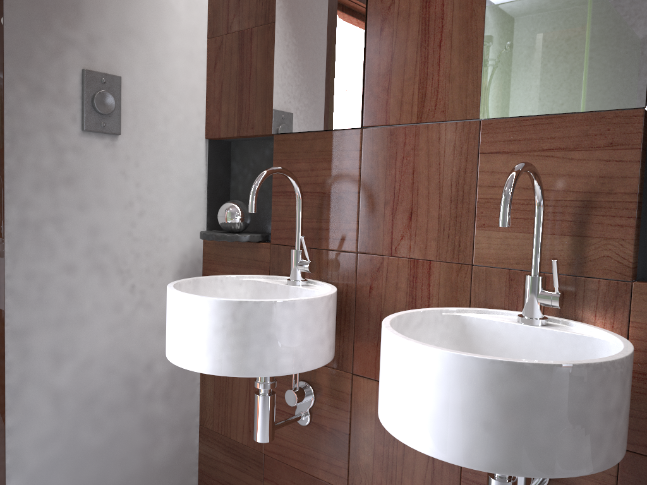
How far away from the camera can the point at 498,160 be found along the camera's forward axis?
1.19 m

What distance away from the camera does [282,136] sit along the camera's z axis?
160cm

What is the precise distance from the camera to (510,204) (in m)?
0.96

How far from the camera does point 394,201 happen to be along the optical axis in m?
1.36

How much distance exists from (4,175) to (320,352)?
2.89ft

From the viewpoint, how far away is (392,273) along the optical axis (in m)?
1.37

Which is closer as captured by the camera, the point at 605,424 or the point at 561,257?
the point at 605,424

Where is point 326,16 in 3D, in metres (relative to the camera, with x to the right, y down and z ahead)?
(0.01, -0.59, 1.47)

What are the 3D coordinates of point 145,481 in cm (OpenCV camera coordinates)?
(-55, 74, 174)

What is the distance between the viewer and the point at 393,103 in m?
1.35

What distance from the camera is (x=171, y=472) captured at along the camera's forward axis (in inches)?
71.4

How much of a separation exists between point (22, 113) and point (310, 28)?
2.51ft

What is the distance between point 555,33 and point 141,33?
1.12m

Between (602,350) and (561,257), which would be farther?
(561,257)

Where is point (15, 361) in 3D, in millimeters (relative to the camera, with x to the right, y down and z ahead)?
(-780, 301, 1418)

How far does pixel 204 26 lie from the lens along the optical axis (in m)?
1.78

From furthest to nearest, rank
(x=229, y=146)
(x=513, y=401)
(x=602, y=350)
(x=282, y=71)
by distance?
(x=229, y=146) → (x=282, y=71) → (x=602, y=350) → (x=513, y=401)

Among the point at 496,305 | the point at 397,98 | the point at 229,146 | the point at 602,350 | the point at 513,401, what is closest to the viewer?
the point at 513,401

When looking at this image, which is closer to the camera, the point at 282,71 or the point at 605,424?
the point at 605,424

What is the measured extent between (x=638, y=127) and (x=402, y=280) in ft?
1.94

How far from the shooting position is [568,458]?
794mm

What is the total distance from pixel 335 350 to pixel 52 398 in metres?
0.77

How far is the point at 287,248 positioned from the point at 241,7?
2.45 feet
